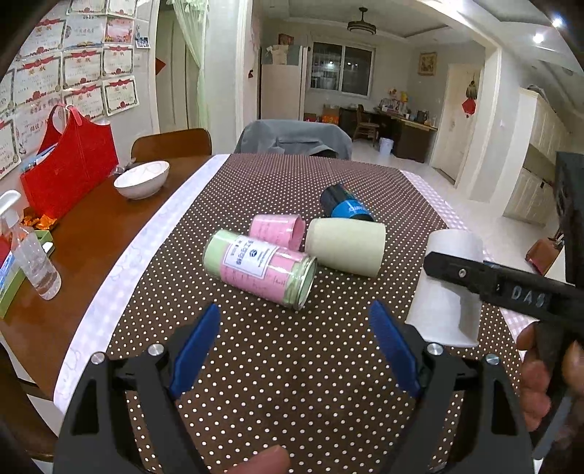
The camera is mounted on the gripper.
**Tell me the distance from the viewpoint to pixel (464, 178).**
2.49 m

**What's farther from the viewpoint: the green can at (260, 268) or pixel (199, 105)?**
Pixel (199, 105)

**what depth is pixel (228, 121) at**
2.02 m

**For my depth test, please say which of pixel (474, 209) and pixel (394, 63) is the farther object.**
Pixel (394, 63)

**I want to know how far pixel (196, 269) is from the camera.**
0.31 m

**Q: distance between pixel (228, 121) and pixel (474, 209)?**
3.21 m

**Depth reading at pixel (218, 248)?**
0.26 m

